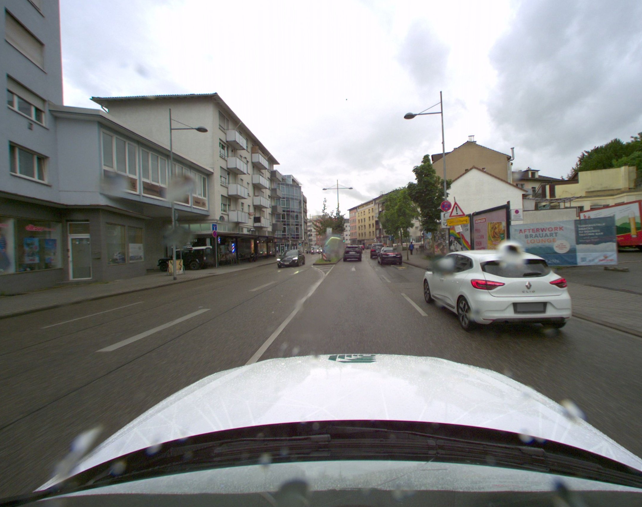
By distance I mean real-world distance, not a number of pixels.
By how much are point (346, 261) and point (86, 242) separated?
18762 millimetres

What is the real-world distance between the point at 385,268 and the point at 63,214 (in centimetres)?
1796

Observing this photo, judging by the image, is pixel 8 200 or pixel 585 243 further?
pixel 8 200

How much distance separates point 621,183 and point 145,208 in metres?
61.1

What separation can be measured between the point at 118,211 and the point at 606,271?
2432 centimetres

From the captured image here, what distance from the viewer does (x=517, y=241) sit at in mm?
11675

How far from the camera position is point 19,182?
13.7 meters

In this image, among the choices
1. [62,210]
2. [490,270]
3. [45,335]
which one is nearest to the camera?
[490,270]

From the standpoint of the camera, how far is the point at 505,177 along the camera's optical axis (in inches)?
1485

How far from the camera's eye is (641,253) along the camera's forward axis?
1252cm

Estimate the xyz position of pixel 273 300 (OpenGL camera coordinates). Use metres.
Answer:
(-1.31, -1.30, -8.38)

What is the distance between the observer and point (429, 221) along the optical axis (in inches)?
697

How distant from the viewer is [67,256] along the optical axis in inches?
647

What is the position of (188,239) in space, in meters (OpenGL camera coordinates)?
(-12.40, 1.32, -28.74)

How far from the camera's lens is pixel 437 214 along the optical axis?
17179 millimetres

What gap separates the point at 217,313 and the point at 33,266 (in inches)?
533

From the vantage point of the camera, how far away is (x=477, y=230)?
14998 mm

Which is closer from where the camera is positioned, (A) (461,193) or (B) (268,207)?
(A) (461,193)

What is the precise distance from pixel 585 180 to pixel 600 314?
170ft

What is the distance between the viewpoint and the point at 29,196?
46.6 feet

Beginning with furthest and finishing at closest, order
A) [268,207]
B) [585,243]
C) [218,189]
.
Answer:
1. [268,207]
2. [218,189]
3. [585,243]

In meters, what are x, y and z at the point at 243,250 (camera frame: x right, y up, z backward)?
(-8.94, 0.44, -35.19)

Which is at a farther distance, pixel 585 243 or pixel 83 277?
pixel 83 277
